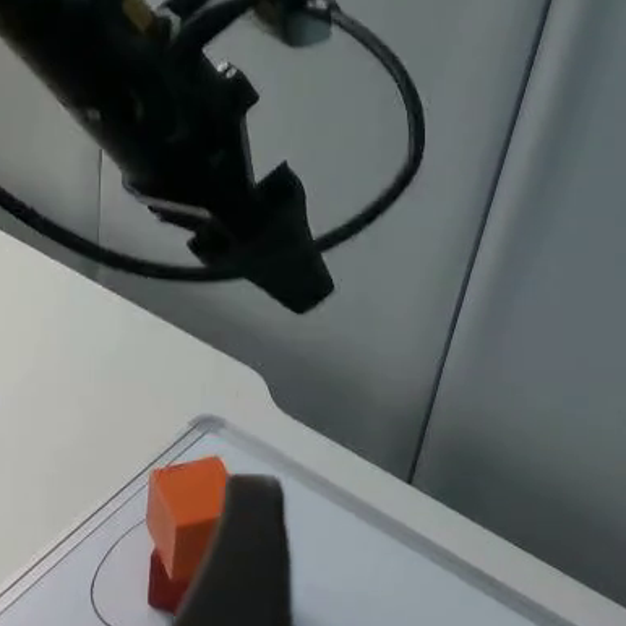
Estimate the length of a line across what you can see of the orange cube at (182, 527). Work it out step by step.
Physical size ≈ 7.4 cm
Opposite edges: (178, 580), (189, 462)
Size in pixels = √((189 - 178)² + (580 - 462)²) = 119 px
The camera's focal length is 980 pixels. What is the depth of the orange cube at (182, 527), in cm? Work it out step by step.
Distance = focal length · physical size / size in pixels = 980 · 7.4 / 119 = 60.9 cm
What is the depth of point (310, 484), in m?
0.786
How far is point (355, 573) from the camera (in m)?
0.717
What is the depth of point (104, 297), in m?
0.976
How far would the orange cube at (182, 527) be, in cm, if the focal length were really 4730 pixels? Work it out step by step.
Distance = focal length · physical size / size in pixels = 4730 · 7.4 / 119 = 294.1 cm
